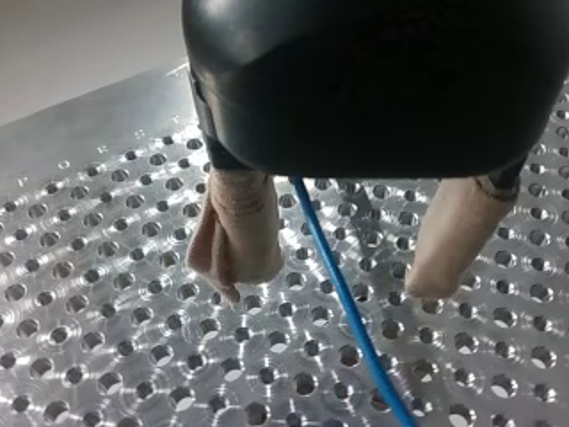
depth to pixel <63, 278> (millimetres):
237
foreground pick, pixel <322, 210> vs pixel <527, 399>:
pixel <527, 399>
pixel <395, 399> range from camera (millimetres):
191
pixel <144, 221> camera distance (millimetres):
254
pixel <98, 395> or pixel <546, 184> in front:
pixel <98, 395>
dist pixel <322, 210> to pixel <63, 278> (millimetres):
116
